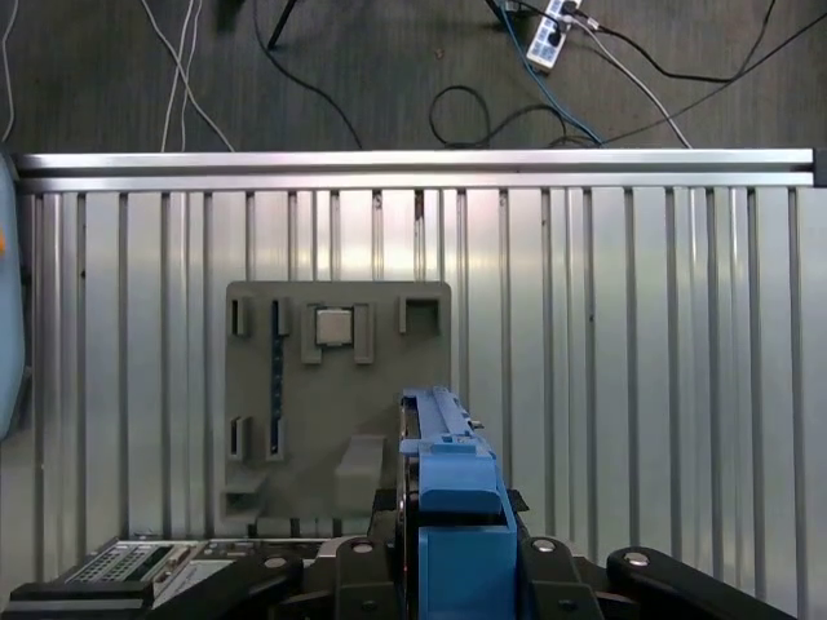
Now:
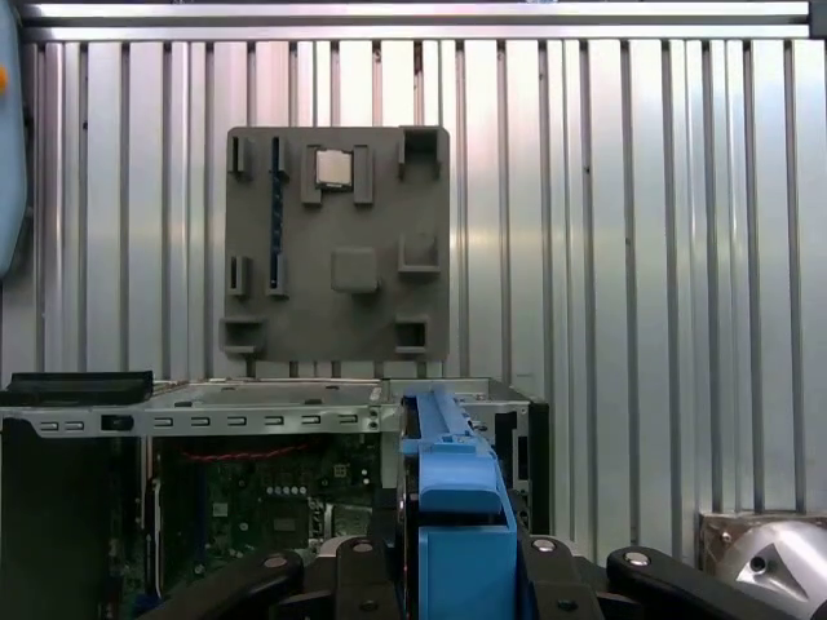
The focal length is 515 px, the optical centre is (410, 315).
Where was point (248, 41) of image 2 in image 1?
[247, 191]
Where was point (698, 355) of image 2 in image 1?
[701, 508]
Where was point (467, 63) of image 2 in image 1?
[469, 212]
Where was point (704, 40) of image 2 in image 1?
[708, 188]
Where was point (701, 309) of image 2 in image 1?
[703, 461]
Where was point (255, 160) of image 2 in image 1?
[254, 316]
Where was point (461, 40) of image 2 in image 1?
[463, 189]
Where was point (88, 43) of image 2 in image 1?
[86, 193]
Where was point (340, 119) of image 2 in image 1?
[340, 271]
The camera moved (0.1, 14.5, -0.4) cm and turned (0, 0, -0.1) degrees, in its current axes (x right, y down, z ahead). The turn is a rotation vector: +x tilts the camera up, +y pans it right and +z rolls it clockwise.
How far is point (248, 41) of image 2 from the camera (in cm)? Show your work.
Same point in image 1: (247, 191)
Lens distortion: small
Corrected for the turn = (247, 191) rotated by (0, 0, 0.1) degrees = (247, 191)
Shift in y = 191 - 41 = 150 px
Pixels from centre = 191 - 315 = -124 px
Depth = (focal length * move down - pixels from centre * move ahead) / shift = (515 * 14.5 - (-124) * (-0.4)) / 150 = (7467.5 - 49.6) / 150 = 7417.9 / 150 = 49.5 cm
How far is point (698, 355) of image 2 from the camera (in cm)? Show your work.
Same point in image 1: (701, 508)
Lens distortion: small
Corrected for the turn = (701, 508) rotated by (0, 0, 0.1) degrees = (701, 509)
Shift in y = 509 - 355 = 154 px
Pixels from centre = 509 - 315 = 194 px
Depth = (focal length * move down - pixels from centre * move ahead) / shift = (515 * 14.5 - 194 * (-0.4)) / 154 = (7467.5 - (-77.6)) / 154 = 7545.1 / 154 = 49.0 cm
